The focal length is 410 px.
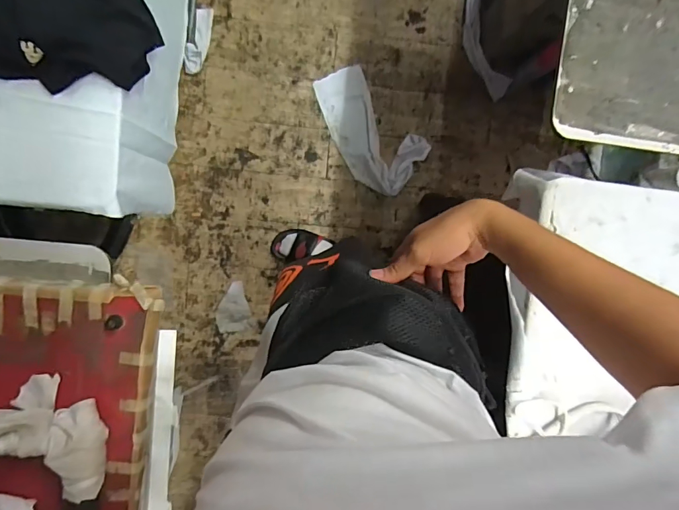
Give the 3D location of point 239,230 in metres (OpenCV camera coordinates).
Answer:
(-0.315, -0.076, 1.313)

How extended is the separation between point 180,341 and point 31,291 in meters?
0.984

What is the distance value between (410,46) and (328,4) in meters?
0.284

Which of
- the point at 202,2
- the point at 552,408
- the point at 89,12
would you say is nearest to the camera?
the point at 89,12

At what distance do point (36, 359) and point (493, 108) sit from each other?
1.352 metres

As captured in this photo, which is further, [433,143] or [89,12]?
[433,143]

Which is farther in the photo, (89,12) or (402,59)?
(402,59)

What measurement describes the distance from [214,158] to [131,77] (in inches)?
29.86

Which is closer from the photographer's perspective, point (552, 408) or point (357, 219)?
point (552, 408)

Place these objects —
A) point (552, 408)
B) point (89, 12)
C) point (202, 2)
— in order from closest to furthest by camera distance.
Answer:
point (89, 12), point (552, 408), point (202, 2)

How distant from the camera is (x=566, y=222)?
566 millimetres

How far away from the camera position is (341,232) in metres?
1.332

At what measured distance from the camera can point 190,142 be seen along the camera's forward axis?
1.278 meters

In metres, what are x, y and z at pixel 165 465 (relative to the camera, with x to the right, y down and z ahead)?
(-0.194, 0.235, 0.462)

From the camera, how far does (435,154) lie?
4.348ft

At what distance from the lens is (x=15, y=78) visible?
50.7 centimetres

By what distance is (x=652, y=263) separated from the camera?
1.932 ft

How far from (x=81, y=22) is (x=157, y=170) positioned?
0.231 m

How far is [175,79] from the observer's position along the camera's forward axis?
2.325 ft

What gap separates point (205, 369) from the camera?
133.9 cm

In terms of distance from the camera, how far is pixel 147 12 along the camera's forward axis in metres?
0.562

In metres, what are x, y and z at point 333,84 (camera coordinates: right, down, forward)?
(-0.018, -0.535, 1.303)

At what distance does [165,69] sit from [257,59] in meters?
0.689
